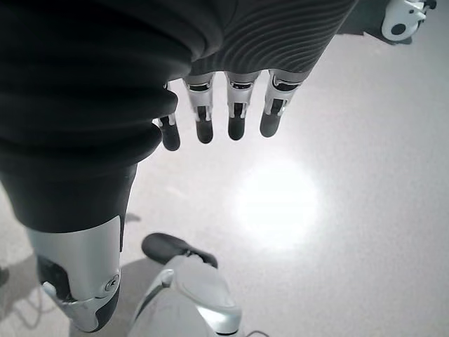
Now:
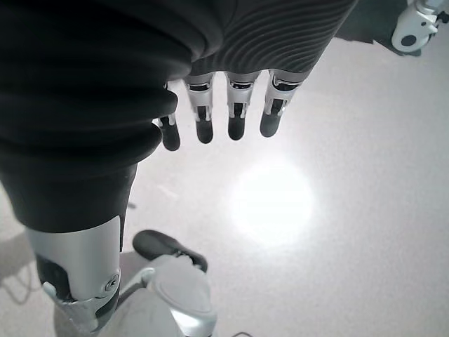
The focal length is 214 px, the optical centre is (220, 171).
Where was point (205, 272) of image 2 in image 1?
[217, 269]
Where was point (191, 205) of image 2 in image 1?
[196, 205]
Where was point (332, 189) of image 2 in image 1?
[335, 180]
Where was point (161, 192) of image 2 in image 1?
[167, 195]
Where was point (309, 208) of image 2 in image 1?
[314, 200]
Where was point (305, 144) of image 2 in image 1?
[305, 137]
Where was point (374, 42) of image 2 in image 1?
[364, 34]
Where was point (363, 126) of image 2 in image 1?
[360, 116]
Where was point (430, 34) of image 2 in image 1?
[419, 21]
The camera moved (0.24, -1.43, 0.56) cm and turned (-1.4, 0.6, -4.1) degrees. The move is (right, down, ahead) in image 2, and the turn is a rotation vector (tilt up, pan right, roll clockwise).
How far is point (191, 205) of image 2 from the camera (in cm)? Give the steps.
Match in image 1: (196, 205)
Lens distortion: small
Without the rotation = (196, 205) rotated by (1.4, -0.6, 4.1) degrees = (192, 198)
Disparity in y = 198 - 205 = -7 px, too small to triangulate
Depth ≈ 47.5 cm
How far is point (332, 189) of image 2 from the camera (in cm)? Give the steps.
Match in image 1: (335, 180)
Lens distortion: small
Without the rotation = (335, 180) rotated by (1.4, -0.6, 4.1) degrees = (331, 183)
Disparity in y = 183 - 189 = -6 px, too small to triangulate
Depth ≈ 49.3 cm
